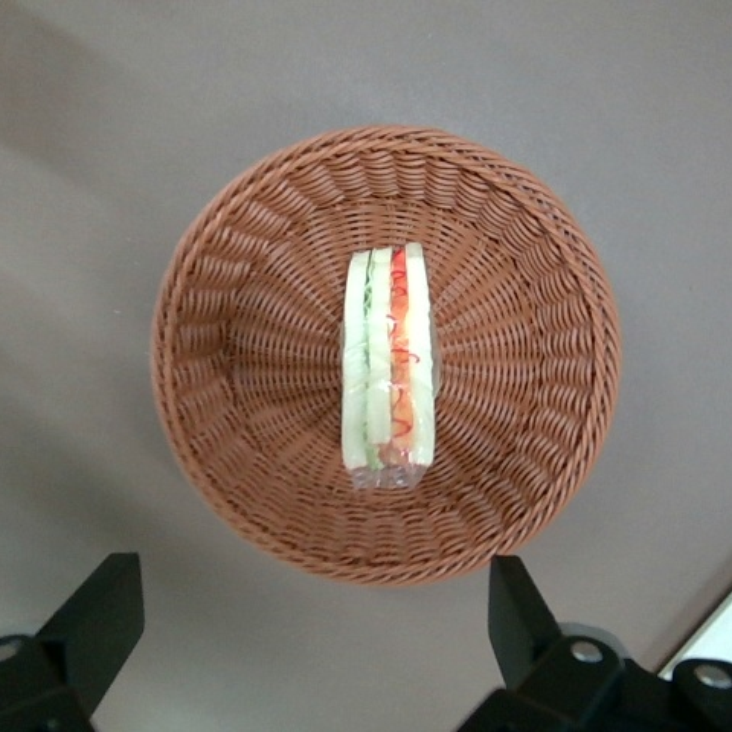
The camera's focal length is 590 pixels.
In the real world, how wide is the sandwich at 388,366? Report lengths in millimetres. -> 52 millimetres
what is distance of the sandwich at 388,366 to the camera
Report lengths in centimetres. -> 32.4 centimetres
